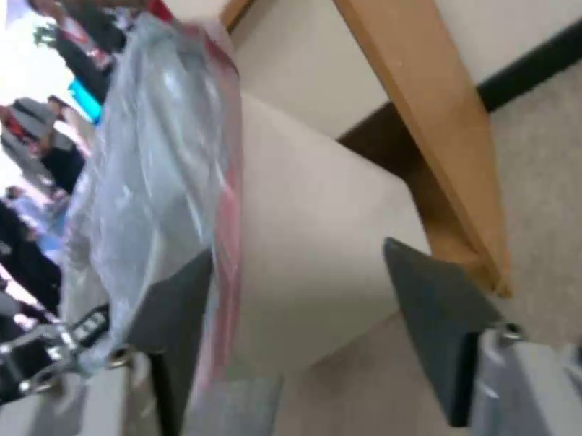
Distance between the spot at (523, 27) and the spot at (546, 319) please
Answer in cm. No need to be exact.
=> Estimated: 41cm.
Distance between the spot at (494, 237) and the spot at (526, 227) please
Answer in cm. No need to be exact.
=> Estimated: 7cm.
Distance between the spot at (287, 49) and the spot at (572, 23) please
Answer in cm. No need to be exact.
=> Estimated: 55cm.
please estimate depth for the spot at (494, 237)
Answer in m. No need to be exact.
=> Its depth is about 0.50m.
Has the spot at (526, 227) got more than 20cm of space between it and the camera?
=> Yep
